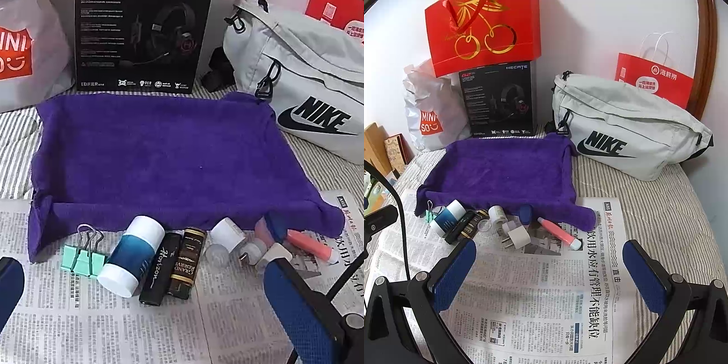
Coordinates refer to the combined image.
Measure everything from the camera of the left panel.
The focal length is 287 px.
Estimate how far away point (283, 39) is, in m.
0.362
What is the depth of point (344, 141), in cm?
40.2
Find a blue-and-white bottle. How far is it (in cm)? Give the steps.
Position in the image: (134, 255)
Edge pixels: (111, 292), (157, 221)
Span in pixels = sqrt((157 - 111)^2 + (292 - 221)^2) = 85 px
True span ≈ 8.0 cm
Depth = focal length * true span / span in pixels = 287 * 8.0 / 85 = 27.0 cm
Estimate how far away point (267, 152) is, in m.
0.405
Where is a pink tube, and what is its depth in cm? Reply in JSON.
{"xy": [309, 244], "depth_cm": 29.4}
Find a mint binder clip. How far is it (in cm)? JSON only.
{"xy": [82, 258], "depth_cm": 26.2}
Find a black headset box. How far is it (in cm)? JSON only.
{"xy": [145, 27], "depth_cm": 40.6}
